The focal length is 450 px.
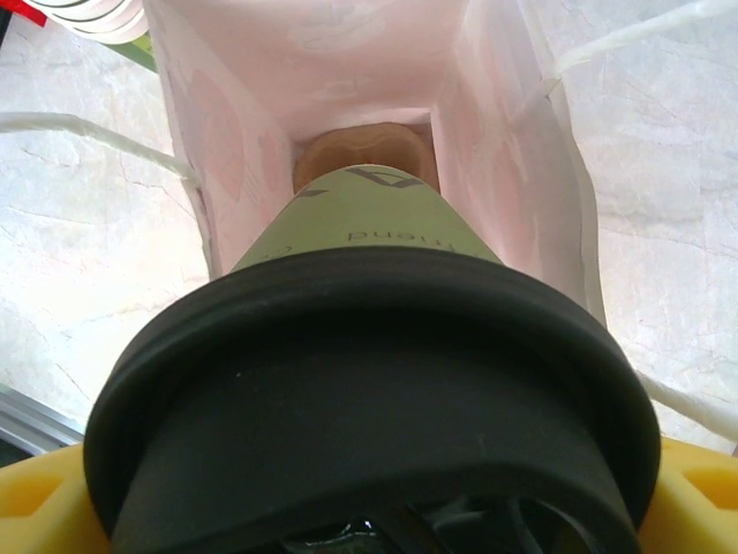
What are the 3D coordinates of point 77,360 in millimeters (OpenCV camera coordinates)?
(-266, 76, 419)

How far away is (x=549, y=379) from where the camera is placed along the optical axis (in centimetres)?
7.5

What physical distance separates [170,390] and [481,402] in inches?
1.97

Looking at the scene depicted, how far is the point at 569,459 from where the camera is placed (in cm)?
6.3

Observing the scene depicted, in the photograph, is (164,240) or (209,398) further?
(164,240)

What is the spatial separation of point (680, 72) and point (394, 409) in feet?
1.392

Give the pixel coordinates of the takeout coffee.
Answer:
(367, 219)

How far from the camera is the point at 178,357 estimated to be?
0.229 feet

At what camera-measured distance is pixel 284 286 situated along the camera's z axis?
0.066 meters

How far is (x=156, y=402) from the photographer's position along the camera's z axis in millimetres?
76

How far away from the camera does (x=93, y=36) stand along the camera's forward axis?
0.286 m

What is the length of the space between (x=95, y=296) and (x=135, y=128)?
0.157 m

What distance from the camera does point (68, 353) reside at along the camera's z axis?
419mm

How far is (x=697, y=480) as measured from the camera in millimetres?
72

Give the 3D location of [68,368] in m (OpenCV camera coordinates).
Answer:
(-0.276, 0.084, 0.420)

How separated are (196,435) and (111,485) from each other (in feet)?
0.087

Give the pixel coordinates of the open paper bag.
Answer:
(347, 59)

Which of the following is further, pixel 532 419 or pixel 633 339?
pixel 633 339
